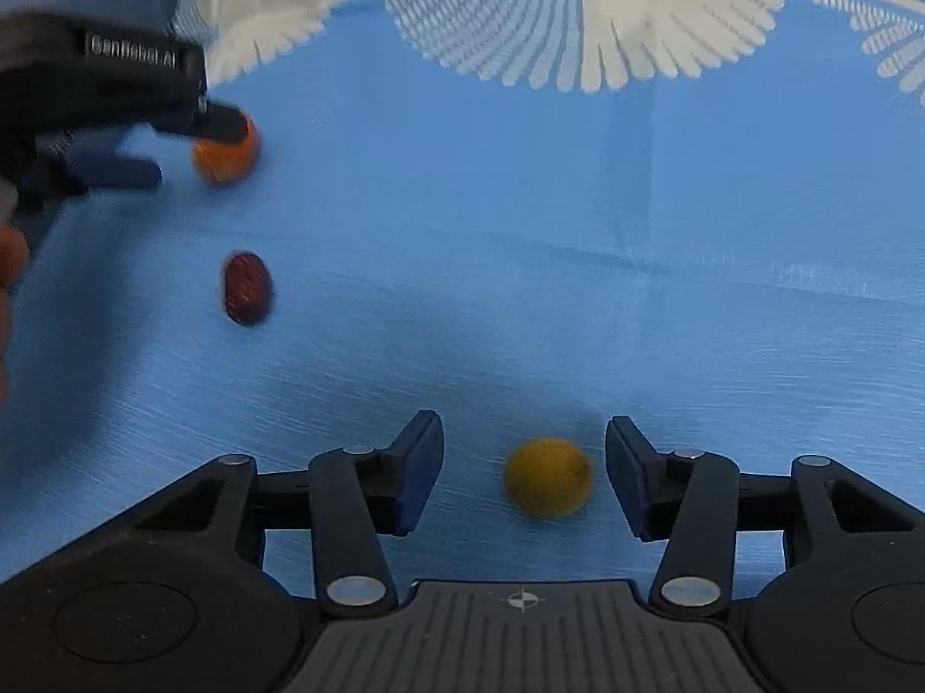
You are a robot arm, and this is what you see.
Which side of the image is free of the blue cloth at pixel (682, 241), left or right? Left.
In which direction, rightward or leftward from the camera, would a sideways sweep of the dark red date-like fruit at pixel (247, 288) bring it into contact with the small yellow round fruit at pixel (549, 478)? Rightward.
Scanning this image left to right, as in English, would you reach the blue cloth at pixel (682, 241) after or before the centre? After.
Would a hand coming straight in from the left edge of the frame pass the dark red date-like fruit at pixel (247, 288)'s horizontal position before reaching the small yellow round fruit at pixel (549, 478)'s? Yes.
